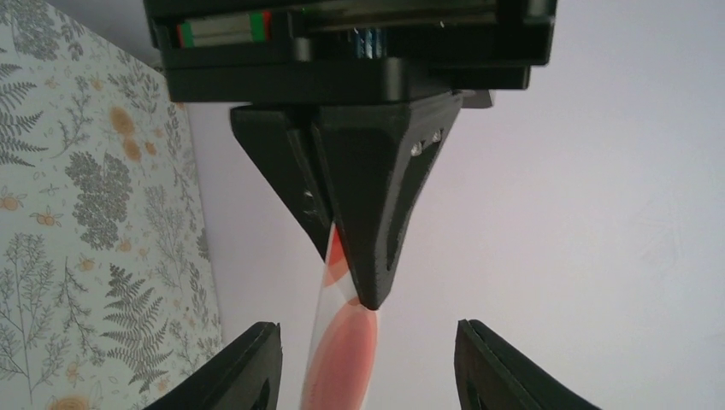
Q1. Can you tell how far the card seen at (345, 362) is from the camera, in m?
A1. 0.121 m

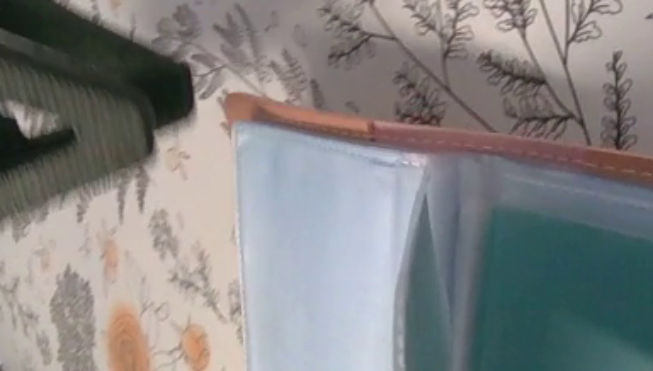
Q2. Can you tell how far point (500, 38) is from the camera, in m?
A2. 0.149 m

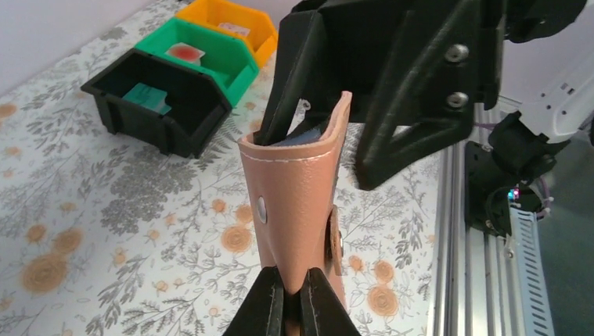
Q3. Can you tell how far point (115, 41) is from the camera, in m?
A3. 0.654 m

